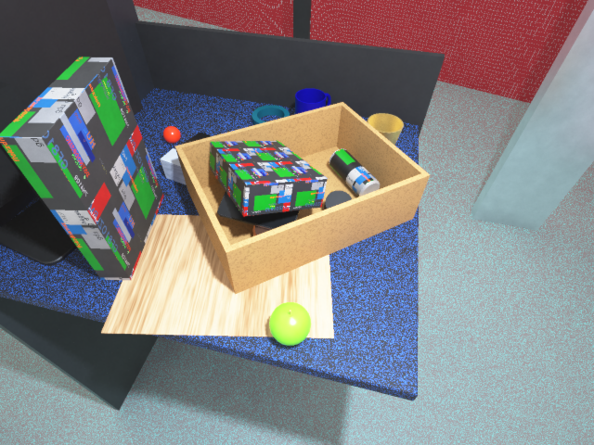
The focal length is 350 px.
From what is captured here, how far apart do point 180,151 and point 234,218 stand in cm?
17.4

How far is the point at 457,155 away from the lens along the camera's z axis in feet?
7.544

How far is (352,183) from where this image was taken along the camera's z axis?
0.752 metres

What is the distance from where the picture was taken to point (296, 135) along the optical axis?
809 millimetres

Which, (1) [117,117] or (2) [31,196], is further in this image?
(2) [31,196]

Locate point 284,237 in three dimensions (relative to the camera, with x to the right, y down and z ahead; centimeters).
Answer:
(-2.0, 2.5, 56.0)

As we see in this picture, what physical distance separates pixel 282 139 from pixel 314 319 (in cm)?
42.2

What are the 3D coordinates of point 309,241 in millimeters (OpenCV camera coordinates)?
(22, 33, 602)

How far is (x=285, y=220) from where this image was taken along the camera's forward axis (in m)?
0.652

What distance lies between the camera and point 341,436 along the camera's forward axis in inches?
47.28

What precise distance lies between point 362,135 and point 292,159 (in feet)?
0.648

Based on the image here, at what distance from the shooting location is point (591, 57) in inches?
48.84

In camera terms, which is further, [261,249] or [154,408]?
[154,408]

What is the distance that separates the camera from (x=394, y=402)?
50.21 inches

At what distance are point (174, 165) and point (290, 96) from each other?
43.0cm

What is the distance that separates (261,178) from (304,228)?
0.111 metres

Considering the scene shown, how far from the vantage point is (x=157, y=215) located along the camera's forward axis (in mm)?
728

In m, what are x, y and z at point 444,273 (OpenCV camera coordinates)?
(0.710, 0.244, 1.665)

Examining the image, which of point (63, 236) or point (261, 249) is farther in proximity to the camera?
point (63, 236)

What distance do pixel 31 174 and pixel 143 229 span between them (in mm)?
243

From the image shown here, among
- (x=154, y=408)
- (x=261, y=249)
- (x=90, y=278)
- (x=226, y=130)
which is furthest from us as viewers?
(x=154, y=408)

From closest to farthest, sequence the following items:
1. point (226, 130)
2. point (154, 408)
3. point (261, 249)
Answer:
1. point (261, 249)
2. point (226, 130)
3. point (154, 408)

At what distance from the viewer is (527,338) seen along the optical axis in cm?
144.9
